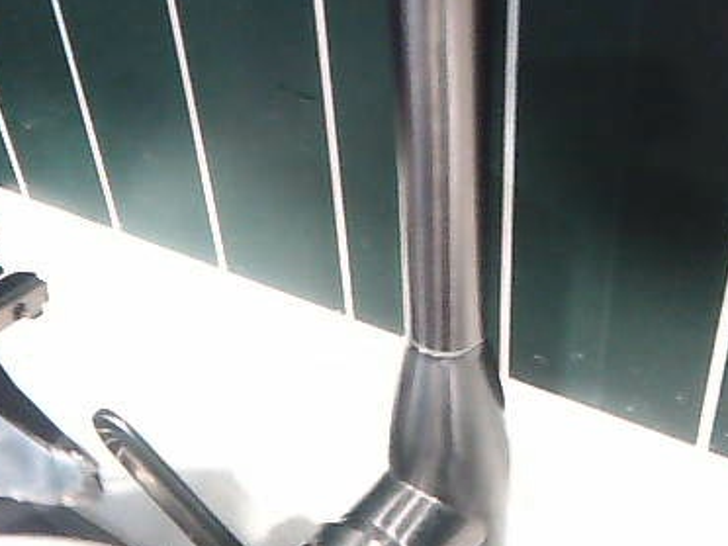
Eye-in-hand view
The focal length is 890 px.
Tell me how far into the scene the spot at pixel <51, 237> sits, measured from the camera. Roughly is fine. Don't use digits. four hundred ninety-eight millimetres
Given 900 millimetres, is the spot at pixel <143, 173> nearer the camera than that? Answer yes or no. yes
Is the camera closer to the spot at pixel <668, 296> than to the spot at pixel <63, 300>? Answer yes or no. yes
I need to know: is the spot at pixel <136, 384> over 1000 millimetres from the camera? Answer yes or no. no
